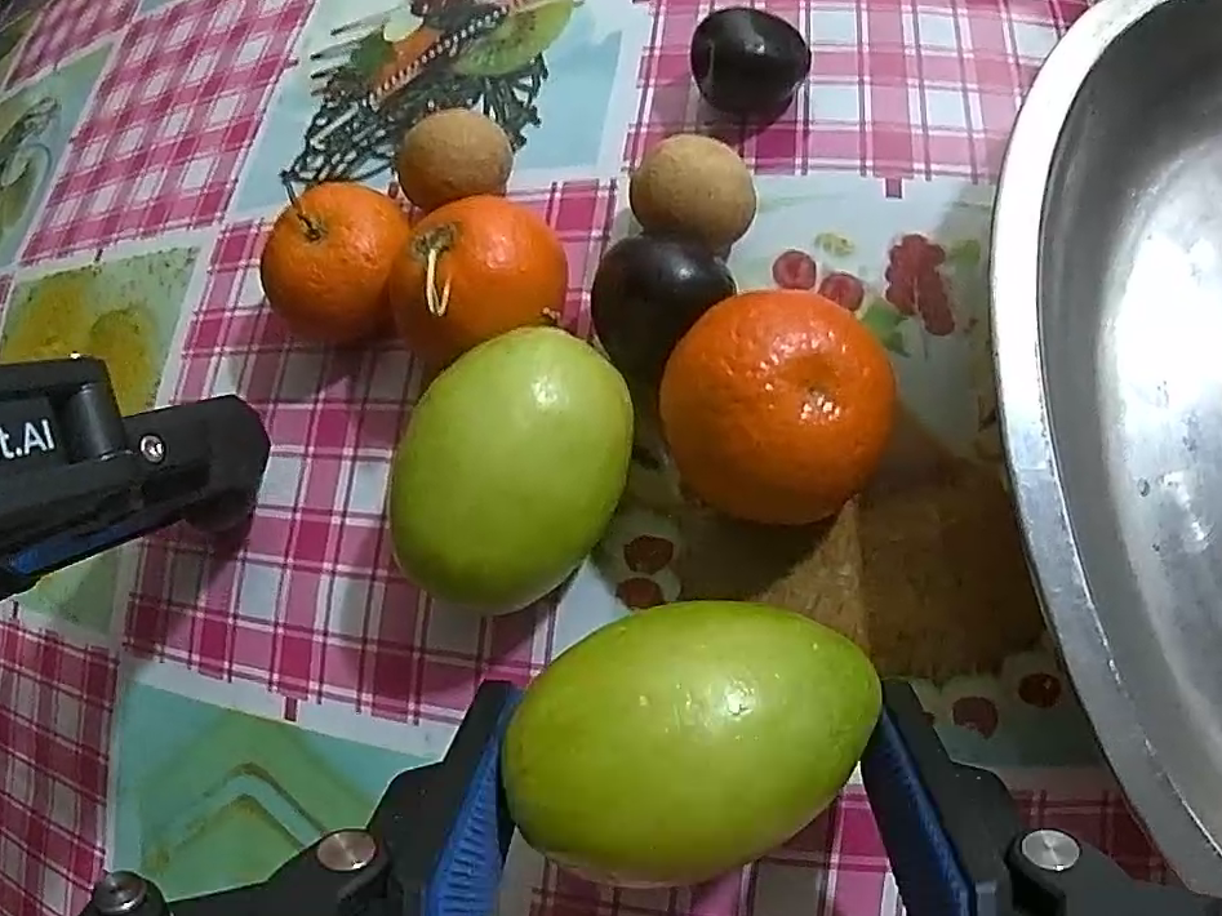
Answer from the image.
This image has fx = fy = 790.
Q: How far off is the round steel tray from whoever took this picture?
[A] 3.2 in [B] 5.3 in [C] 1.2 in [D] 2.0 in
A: B
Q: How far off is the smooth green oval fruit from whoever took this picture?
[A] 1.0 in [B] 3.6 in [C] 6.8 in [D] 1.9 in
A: B
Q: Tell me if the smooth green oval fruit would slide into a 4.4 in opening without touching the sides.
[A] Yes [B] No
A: A
